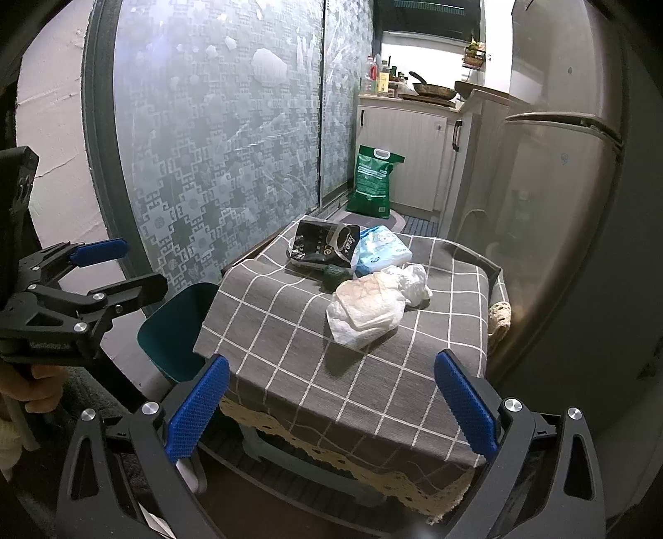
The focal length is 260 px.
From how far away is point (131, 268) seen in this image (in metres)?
0.432

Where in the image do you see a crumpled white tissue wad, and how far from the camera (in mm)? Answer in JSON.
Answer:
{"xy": [367, 309], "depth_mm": 206}

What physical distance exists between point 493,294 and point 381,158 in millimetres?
1342

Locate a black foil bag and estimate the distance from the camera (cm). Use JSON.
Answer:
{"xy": [321, 247], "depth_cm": 29.1}

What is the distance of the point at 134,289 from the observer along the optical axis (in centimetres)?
11.2

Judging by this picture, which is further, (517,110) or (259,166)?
(259,166)

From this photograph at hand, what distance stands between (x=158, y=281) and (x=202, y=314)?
0.488 meters

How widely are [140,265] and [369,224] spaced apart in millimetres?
1188

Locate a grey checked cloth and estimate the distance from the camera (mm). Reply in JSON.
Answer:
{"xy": [332, 373], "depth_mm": 199}

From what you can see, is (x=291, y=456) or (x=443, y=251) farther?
(x=291, y=456)

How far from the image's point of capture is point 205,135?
0.514 m

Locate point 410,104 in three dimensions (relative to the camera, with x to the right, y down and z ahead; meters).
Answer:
(0.455, -1.001, 1.150)

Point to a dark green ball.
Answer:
(337, 277)

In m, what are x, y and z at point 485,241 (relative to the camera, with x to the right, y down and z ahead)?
(0.325, -0.081, 0.462)

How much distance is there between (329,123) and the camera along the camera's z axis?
45.40 inches

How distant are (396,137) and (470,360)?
1.456 meters

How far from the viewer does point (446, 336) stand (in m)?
0.208

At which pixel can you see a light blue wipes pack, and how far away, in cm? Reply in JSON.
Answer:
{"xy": [383, 249], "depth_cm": 29.9}

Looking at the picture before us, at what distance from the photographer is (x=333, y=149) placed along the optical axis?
1.297 m

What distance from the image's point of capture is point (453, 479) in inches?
6.35

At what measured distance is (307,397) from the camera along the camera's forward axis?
7.55 inches

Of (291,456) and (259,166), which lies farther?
(259,166)

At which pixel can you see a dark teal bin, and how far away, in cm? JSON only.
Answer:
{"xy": [176, 328], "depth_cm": 50.2}
